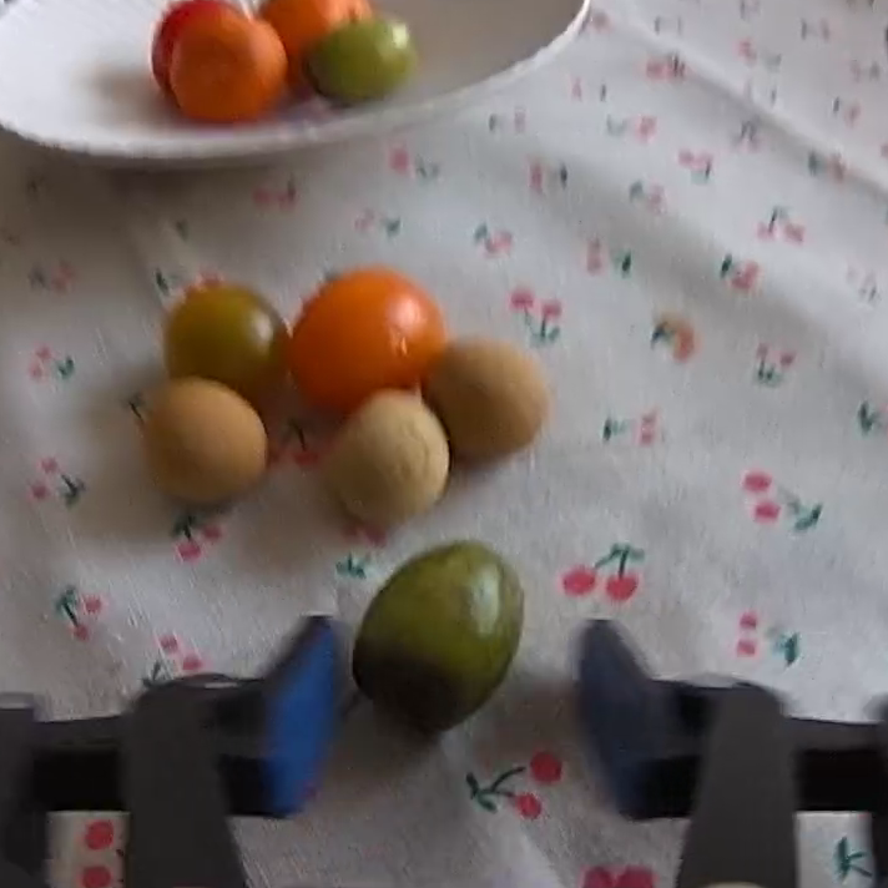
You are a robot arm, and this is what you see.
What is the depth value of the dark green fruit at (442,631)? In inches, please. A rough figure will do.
Its depth is about 6 inches.
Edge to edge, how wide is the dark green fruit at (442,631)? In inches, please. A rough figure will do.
Probably around 1 inch.
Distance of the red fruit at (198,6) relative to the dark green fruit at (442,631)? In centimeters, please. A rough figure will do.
That's roughly 24 centimeters.
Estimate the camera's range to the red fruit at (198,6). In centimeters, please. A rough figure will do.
I'd estimate 28 centimeters.
